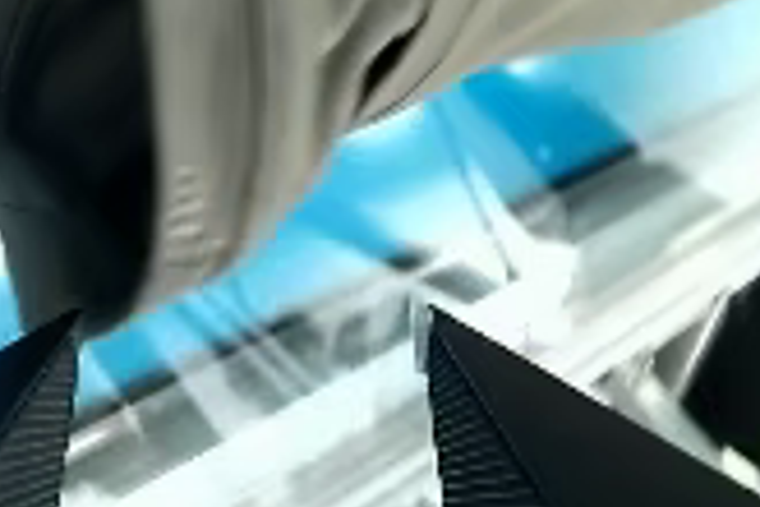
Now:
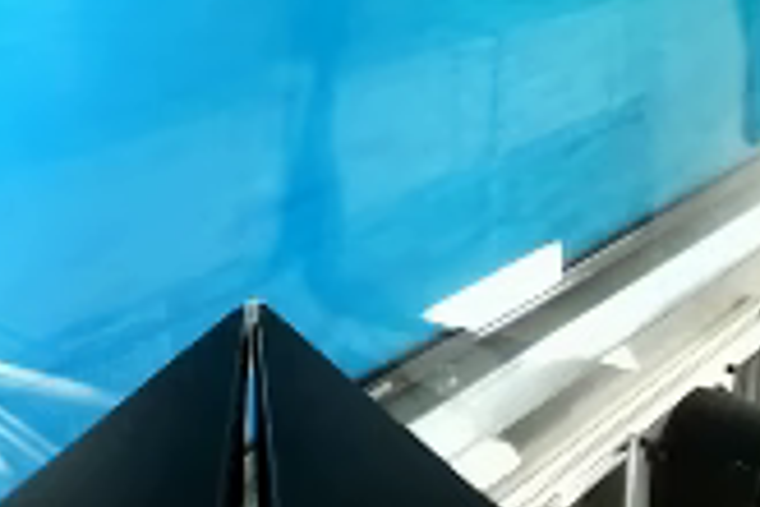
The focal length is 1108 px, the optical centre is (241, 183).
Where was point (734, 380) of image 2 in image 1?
out of view
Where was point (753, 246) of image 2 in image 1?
out of view
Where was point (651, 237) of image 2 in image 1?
out of view
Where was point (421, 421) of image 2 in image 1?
[561, 256]
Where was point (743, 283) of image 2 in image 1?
out of view
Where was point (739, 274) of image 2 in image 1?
out of view
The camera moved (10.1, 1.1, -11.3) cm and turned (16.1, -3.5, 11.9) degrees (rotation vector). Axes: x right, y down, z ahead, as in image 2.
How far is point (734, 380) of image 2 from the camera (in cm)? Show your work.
Same point in image 1: out of view, so can't triangulate
Depth ~ 81.8 cm
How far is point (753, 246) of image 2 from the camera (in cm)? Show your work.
Same point in image 1: out of view, so can't triangulate
Depth ~ 83.4 cm
